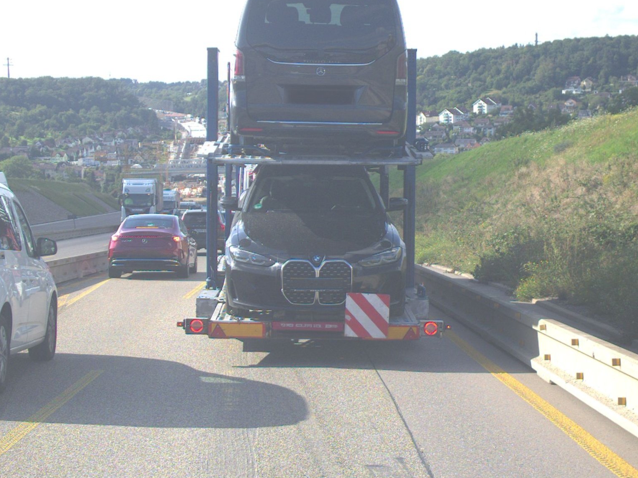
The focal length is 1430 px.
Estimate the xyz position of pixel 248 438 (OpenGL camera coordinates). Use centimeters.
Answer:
(-47, -132, -955)

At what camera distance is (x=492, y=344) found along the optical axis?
53.3ft

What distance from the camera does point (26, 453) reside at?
29.5 feet

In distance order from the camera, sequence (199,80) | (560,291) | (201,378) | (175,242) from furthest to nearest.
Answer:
(175,242)
(560,291)
(199,80)
(201,378)

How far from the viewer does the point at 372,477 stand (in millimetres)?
8258

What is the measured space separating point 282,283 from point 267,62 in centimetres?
221

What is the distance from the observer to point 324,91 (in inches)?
562

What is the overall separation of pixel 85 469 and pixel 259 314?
19.2ft

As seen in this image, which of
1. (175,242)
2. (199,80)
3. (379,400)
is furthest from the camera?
(175,242)

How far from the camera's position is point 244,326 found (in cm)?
1375

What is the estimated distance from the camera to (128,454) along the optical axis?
8997 mm

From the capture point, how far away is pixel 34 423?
10273 mm

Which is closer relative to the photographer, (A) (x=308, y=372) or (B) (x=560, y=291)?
(A) (x=308, y=372)

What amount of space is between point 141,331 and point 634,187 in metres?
29.6

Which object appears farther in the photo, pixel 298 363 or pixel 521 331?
pixel 521 331

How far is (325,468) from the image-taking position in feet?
27.9

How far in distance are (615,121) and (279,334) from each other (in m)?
59.0

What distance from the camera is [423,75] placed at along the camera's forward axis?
1445 cm

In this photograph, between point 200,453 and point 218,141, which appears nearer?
point 200,453

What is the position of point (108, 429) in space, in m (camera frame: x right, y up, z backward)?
(-1.47, -1.32, -9.96)

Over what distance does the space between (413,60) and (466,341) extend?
3.88 m

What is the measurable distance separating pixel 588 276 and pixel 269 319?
9.74 m

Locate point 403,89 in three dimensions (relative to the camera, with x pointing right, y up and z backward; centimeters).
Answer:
(84, 149, -1435)
